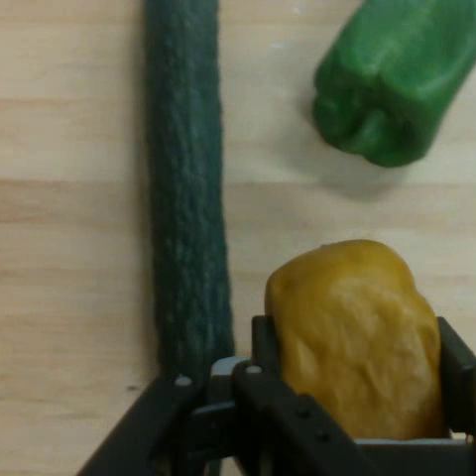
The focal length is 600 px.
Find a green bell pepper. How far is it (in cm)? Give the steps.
Position in the image: (400, 75)
Edge pixels: (339, 32), (453, 98)
Apparent size = √((453 - 339)² + (98 - 32)²) = 132 px
Actual size ≈ 5.7 cm
Distance = focal length · actual size / apparent size = 600 · 5.7 / 132 = 25.9 cm
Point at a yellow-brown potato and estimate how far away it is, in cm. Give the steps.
Position in the image: (356, 331)
Edge pixels: (281, 348), (439, 335)
Apparent size = √((439 - 281)² + (348 - 335)²) = 159 px
Actual size ≈ 4.1 cm
Distance = focal length · actual size / apparent size = 600 · 4.1 / 159 = 15.5 cm
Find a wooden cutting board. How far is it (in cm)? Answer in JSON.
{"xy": [44, 228], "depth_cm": 30.3}
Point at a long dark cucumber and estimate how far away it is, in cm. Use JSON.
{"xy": [186, 188], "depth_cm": 27.5}
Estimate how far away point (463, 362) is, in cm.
14.6
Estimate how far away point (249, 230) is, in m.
0.300
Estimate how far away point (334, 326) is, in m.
0.157
